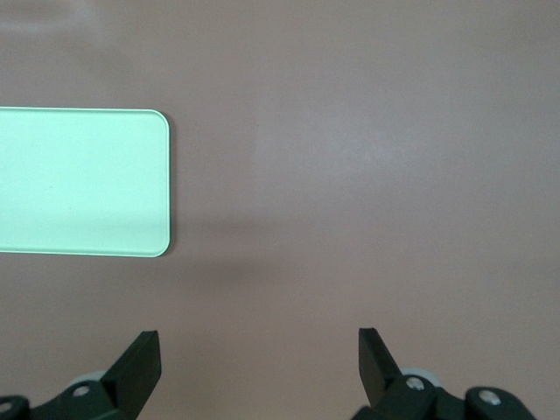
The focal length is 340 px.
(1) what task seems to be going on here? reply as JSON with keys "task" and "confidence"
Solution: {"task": "unclear; open gripper over a surface near an empty green tray, possibly about to pick or place something", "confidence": "low"}
(2) Depth of the tray at 83,183 from the viewer? (in centimetres) A rough figure will do.
Solution: 62 cm
(3) How far from pixel 190,170 is the tray at 83,183? (in centimetres) A rough figure will do.
Solution: 20 cm
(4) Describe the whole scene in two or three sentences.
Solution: The view looks down on a smooth, mostly bare taupe surface with soft reflections on it. A mint-green tray-like object with rounded corners is cut off by the left edge, and it looks empty. Two black gripper fingers with visible screws reach in from the bottom left and bottom right, spread apart with nothing between them.
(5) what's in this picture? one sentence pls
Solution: A mint-green rounded rectangular tray lies on a plain greyish-brown surface, with two black gripper fingers at the bottom of the frame.
